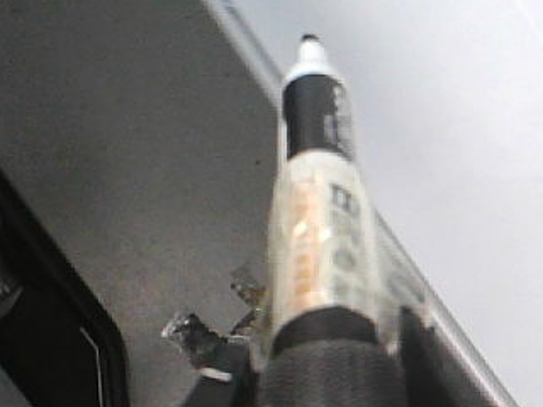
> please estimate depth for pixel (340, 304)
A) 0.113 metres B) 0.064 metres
A) 0.113 metres
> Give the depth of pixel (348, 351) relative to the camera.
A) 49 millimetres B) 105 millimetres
B) 105 millimetres
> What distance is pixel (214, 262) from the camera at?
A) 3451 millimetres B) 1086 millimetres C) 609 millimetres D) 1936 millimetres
B) 1086 millimetres
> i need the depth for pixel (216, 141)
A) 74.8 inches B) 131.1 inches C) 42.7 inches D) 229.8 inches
C) 42.7 inches
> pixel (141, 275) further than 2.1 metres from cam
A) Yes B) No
B) No
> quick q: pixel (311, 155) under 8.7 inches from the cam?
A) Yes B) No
A) Yes
